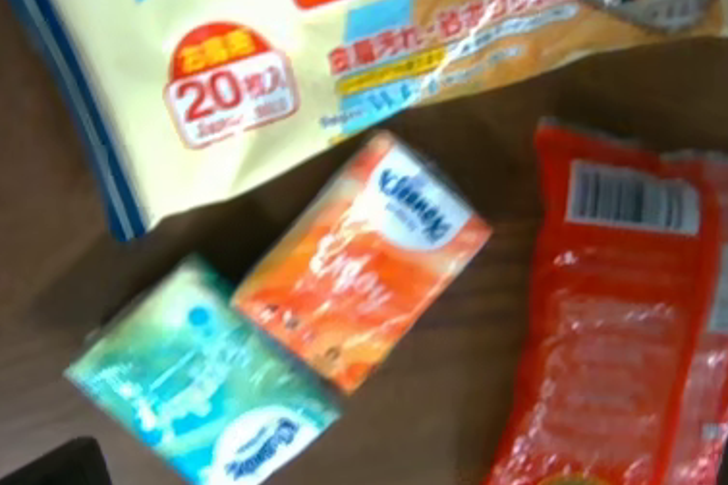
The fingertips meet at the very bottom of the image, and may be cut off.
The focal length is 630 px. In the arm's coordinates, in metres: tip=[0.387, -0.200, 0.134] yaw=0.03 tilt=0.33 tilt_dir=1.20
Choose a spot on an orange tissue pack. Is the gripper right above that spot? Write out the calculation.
Orange tissue pack: pixel (362, 261)
Going straight down, the gripper lands at: (370, 294)
Offset right in the image ≈ -0.003 m
Offset up in the image ≈ 0.011 m
Image right, in the arm's axes = (cos(yaw), sin(yaw)) = (cos(0.03), sin(0.03)) = (1.000, 0.030)
Image up, in the arm's axes = (-sin(yaw), cos(yaw)) = (-0.030, 1.000)
Move = offset right × image right + offset up × image up = -0.003 × (1.000, 0.030) + 0.011 × (-0.030, 1.000) = (-0.003, 0.011) m
Goal = tip + move = (0.387, -0.200) + (-0.003, 0.011) = (0.384, -0.189) m
Length of the move = √((-0.003)² + 0.011²) = 0.011 m
Lined up (within 0.02 m)? 0.011 < 0.02, so yes
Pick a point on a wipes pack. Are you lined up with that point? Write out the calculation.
Wipes pack: pixel (381, 33)
Going straight down, the gripper lands at: (370, 294)
Offset right in the image ≈ 0.003 m
Offset up in the image ≈ 0.082 m
Image right, in the arm's axes = (cos(yaw), sin(yaw)) = (cos(0.03), sin(0.03)) = (1.000, 0.030)
Image up, in the arm's axes = (-sin(yaw), cos(yaw)) = (-0.030, 1.000)
Move = offset right × image right + offset up × image up = 0.003 × (1.000, 0.030) + 0.082 × (-0.030, 1.000) = (0.001, 0.082) m
Goal = tip + move = (0.387, -0.200) + (0.001, 0.082) = (0.388, -0.118) m
Length of the move = √(0.001² + 0.082²) = 0.082 m
Lined up (within 0.02 m)? 0.082 ≥ 0.02, so no
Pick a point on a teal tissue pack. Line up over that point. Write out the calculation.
Teal tissue pack: pixel (207, 404)
Going straight down, the gripper lands at: (370, 294)
Offset right in the image ≈ -0.053 m
Offset up in the image ≈ -0.036 m
Image right, in the arm's axes = (cos(yaw), sin(yaw)) = (cos(0.03), sin(0.03)) = (1.000, 0.030)
Image up, in the arm's axes = (-sin(yaw), cos(yaw)) = (-0.030, 1.000)
Move = offset right × image right + offset up × image up = -0.053 × (1.000, 0.030) + (-0.036) × (-0.030, 1.000) = (-0.052, -0.038) m
Goal = tip + move = (0.387, -0.200) + (-0.052, -0.038) = (0.335, -0.238) m
Length of the move = √((-0.052)² + (-0.038)²) = 0.064 m
Lined up before moving (within 0.02 m)? 0.064 ≥ 0.02, so no
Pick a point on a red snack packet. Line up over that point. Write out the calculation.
Red snack packet: pixel (649, 352)
Going straight down, the gripper lands at: (370, 294)
Offset right in the image ≈ 0.096 m
Offset up in the image ≈ -0.022 m
Image right, in the arm's axes = (cos(yaw), sin(yaw)) = (cos(0.03), sin(0.03)) = (1.000, 0.030)
Image up, in the arm's axes = (-sin(yaw), cos(yaw)) = (-0.030, 1.000)
Move = offset right × image right + offset up × image up = 0.096 × (1.000, 0.030) + (-0.022) × (-0.030, 1.000) = (0.097, -0.019) m
Goal = tip + move = (0.387, -0.200) + (0.097, -0.019) = (0.484, -0.219) m
Length of the move = √(0.097² + (-0.019)²) = 0.099 m
Lined up before moving (within 0.02 m)? 0.099 ≥ 0.02, so no
